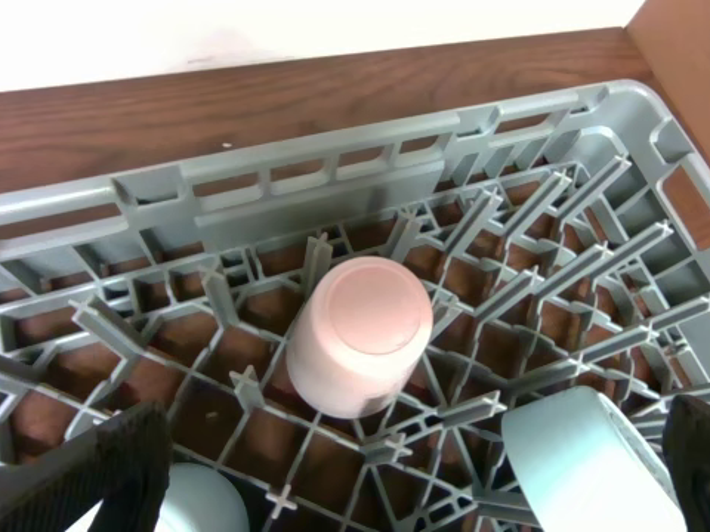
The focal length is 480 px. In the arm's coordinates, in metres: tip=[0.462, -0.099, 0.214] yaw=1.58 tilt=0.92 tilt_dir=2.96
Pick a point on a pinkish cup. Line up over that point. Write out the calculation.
Pinkish cup: at (367, 319)
Where the gripper would land: (335, 481)
Error right in the picture ≈ 0.002 m
Error up in the picture ≈ 0.064 m
Picture right, in the arm's axes = (cos(yaw), sin(yaw)) = (cos(1.58), sin(1.58)) = (-0.009, 1.000)
Picture up, in the arm's axes = (-sin(yaw), cos(yaw)) = (-1.000, -0.009)
Move = error right · picture right + error up · picture up = 0.002 · (-0.009, 1.000) + 0.064 · (-1.000, -0.009) = (-0.064, 0.001) m
Target = tip + move = (0.462, -0.099) + (-0.064, 0.001) = (0.398, -0.098) m
Distance to move = √((-0.064)² + 0.001²) = 0.064 m
Already lined up (within 0.02 m)? 0.064 ≥ 0.02, so no
